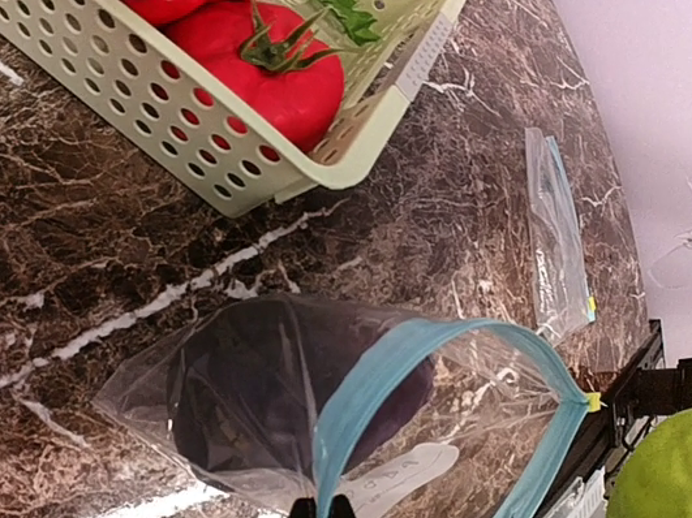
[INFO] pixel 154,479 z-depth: 6.5 in
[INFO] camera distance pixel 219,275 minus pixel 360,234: -2.2 in
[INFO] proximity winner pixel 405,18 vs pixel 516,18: pixel 405,18
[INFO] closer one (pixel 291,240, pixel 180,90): pixel 180,90
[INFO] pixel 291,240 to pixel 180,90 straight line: 4.2 in
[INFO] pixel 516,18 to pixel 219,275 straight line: 19.9 in
